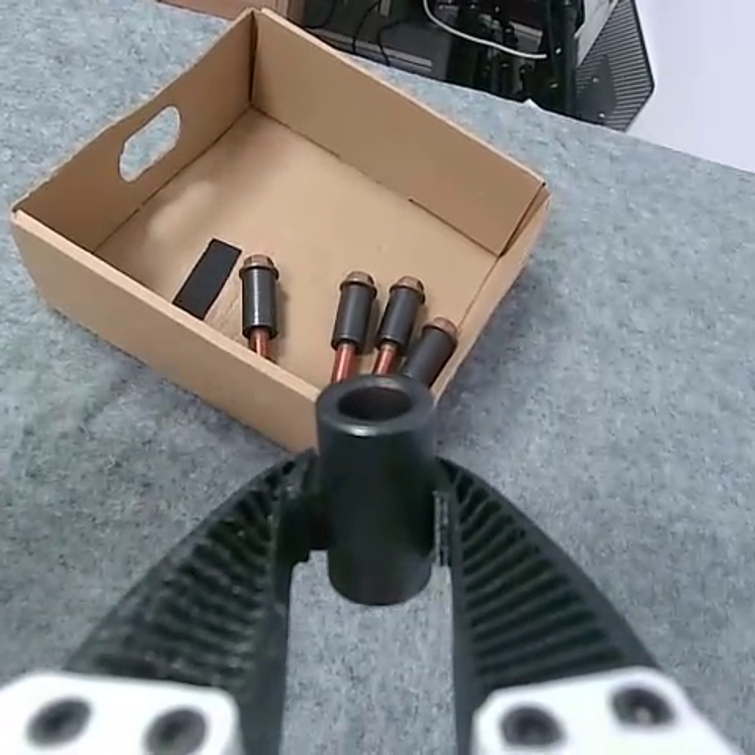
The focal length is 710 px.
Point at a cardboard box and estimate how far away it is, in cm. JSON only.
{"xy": [307, 164], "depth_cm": 42.7}
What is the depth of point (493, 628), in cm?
9.3
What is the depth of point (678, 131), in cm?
94.0
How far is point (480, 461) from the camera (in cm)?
37.6
